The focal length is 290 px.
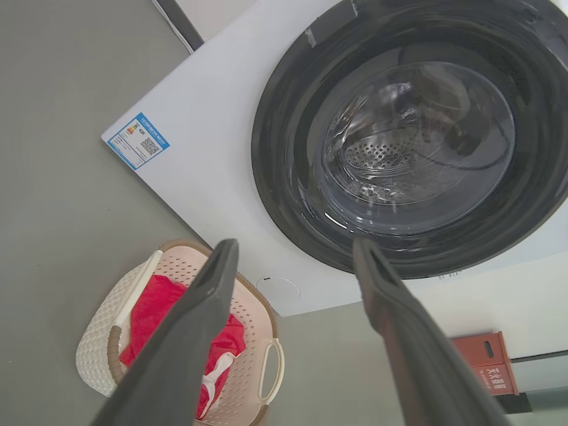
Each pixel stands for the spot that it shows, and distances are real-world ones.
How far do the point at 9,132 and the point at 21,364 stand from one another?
352mm

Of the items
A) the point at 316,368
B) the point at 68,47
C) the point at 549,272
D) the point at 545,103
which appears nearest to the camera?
the point at 545,103

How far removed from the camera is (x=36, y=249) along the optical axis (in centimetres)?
44.7

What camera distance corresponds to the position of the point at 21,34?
526mm

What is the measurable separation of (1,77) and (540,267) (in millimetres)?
1635

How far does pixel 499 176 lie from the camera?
446 mm

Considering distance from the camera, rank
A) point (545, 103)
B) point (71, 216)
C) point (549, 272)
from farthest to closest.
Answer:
point (549, 272) → point (71, 216) → point (545, 103)

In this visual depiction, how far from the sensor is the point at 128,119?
0.521 meters

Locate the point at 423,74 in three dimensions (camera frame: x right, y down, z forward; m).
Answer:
(0.198, -0.198, 0.393)

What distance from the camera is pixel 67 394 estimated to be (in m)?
0.415

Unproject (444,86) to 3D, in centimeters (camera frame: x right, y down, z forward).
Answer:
(23.3, -18.4, 40.0)

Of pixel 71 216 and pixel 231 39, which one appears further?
pixel 71 216

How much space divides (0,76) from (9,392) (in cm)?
48.9

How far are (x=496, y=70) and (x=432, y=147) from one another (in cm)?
14.5

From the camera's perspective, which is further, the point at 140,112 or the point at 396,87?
the point at 140,112

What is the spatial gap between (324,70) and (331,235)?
0.295 meters

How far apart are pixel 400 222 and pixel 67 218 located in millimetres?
589

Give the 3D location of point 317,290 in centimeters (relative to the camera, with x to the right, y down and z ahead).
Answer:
(8.2, 18.8, 70.9)

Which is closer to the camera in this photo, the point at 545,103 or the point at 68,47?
the point at 545,103

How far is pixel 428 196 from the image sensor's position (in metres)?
0.525

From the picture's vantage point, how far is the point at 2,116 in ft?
1.525

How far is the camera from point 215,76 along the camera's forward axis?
1.430 ft

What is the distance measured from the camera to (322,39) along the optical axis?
356 mm
